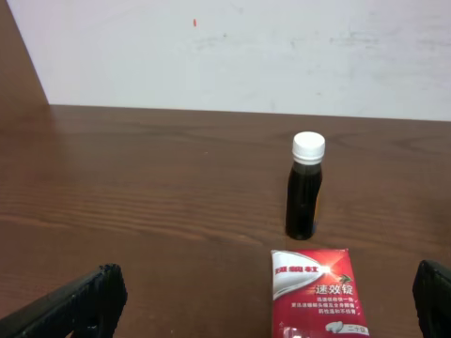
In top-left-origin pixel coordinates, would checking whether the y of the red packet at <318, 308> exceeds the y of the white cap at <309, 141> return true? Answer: Yes.
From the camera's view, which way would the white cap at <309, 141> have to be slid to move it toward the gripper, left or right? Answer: Left.
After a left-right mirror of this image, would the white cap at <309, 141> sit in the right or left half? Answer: Left.
